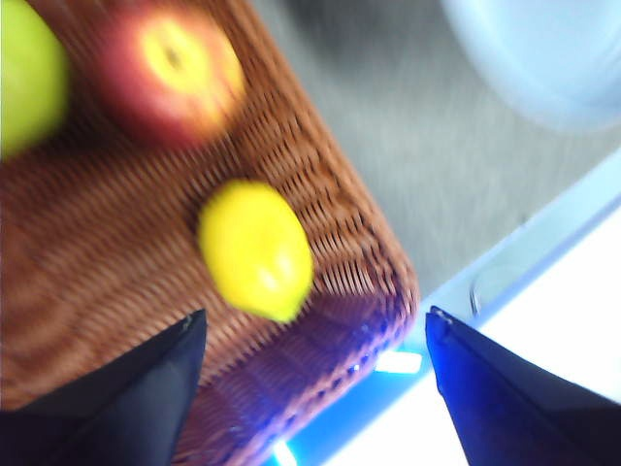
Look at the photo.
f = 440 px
### Depth estimate for point (364, 368), please. Measure in m.
0.240 meters

### Where along the depth axis is the lemon at (254, 249), counting from the camera? Measure in m.
0.224 meters

### Please tell me the depth of point (435, 216) as seen from the camera. Measure in m.
0.341 meters

### Is point (39, 30) located more distant from the camera compared to point (82, 364)?
nope

### What's the range from the camera to point (579, 335)? Measure in m.
0.369 meters

